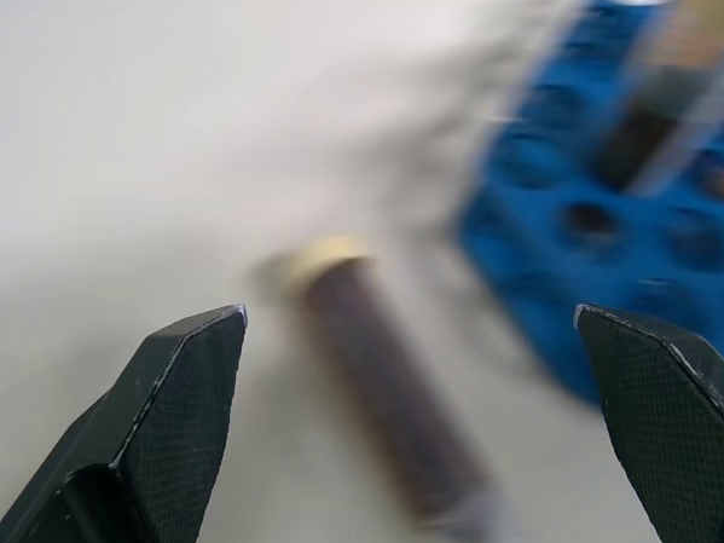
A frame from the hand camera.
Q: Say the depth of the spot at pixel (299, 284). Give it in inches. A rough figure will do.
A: 6
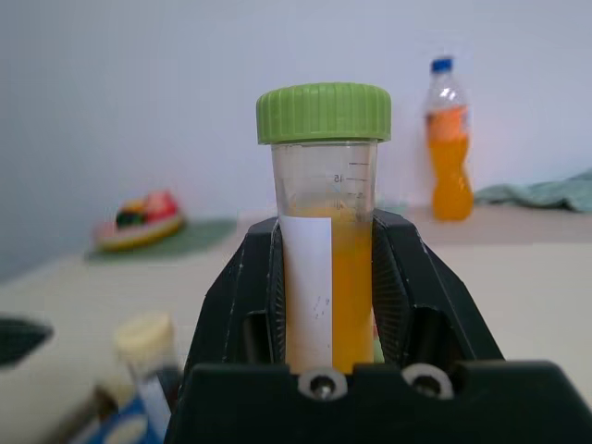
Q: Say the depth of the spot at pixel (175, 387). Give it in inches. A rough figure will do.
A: 9
